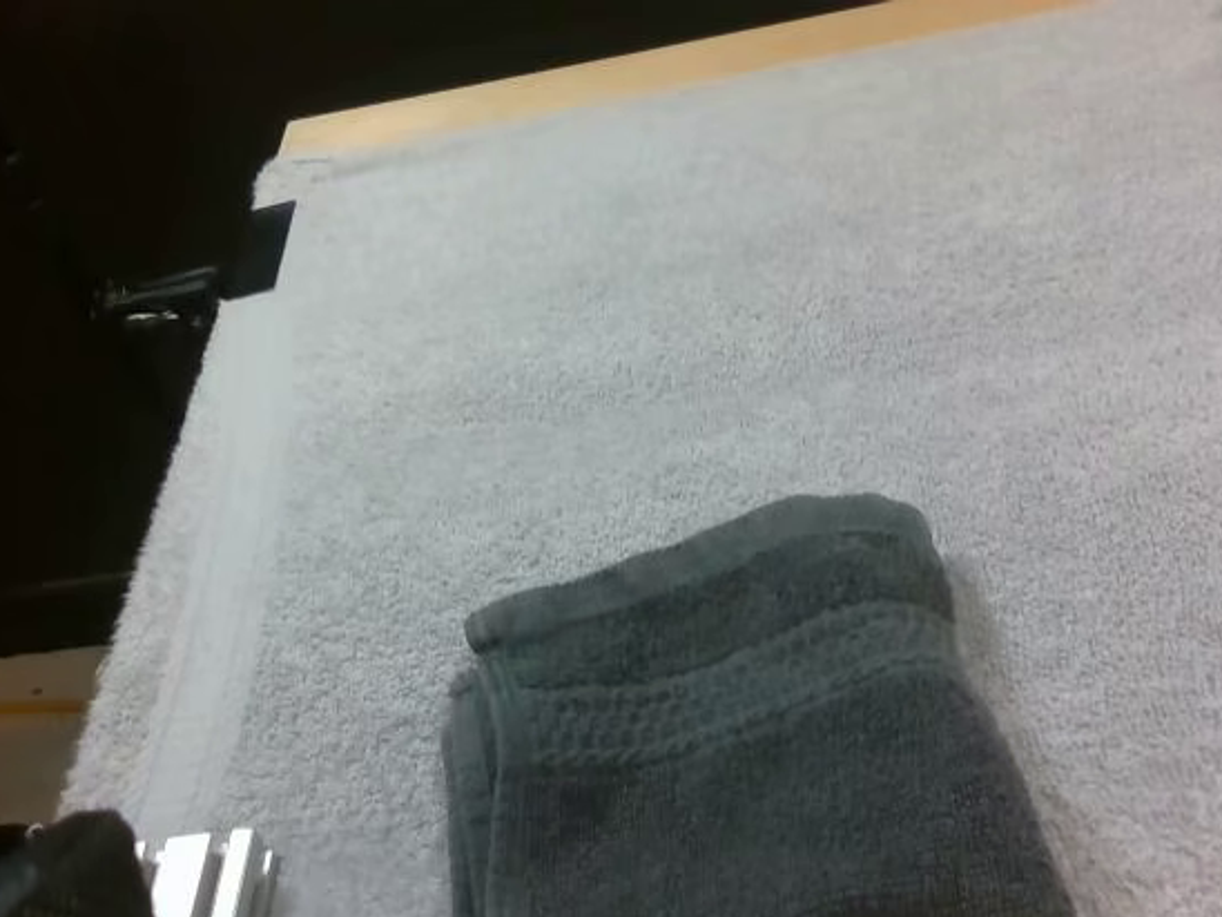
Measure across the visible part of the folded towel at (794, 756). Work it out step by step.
Actual span ≈ 14.2 cm
Edges: (448, 844), (986, 708)
Apparent span = √((986 − 448)² + (844 − 708)²) = 555 px
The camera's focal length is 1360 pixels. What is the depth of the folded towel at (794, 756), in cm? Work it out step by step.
Depth = focal length × actual span / apparent span = 1360 × 14.2 / 555 = 34.8 cm
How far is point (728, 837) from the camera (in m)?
0.328
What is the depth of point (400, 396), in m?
0.515
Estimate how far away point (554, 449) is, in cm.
47.5
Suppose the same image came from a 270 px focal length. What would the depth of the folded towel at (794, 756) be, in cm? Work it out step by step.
Depth = focal length × actual span / apparent span = 270 × 14.2 / 555 = 6.9 cm
